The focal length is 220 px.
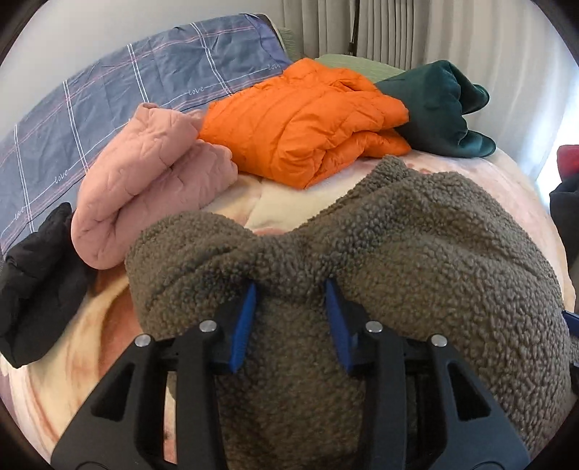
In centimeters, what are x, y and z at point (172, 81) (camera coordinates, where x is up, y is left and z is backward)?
(59.8, 47.6, -66.2)

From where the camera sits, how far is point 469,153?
0.923 feet

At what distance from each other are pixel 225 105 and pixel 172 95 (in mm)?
531

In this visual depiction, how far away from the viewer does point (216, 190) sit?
24.5cm

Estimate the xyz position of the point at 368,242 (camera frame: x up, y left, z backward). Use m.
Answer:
(-0.007, -0.044, -0.122)

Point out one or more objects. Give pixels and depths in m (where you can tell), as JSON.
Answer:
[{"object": "brown fleece garment", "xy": [416, 260], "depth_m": 0.107}, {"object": "black garment", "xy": [36, 282]}]

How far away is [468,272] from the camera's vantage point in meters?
0.089

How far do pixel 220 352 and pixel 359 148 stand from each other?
26.8 centimetres

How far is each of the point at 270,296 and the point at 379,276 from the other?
0.192 ft

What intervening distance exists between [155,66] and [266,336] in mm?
1041

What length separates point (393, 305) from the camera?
9.9 centimetres

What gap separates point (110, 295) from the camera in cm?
17.3

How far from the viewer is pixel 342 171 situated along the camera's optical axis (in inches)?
10.78

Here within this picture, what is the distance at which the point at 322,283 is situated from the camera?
0.375 feet

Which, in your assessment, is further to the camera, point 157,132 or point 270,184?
point 270,184

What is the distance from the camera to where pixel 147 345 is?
6.0cm

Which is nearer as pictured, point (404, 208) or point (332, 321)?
point (332, 321)

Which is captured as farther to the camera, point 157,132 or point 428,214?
point 157,132
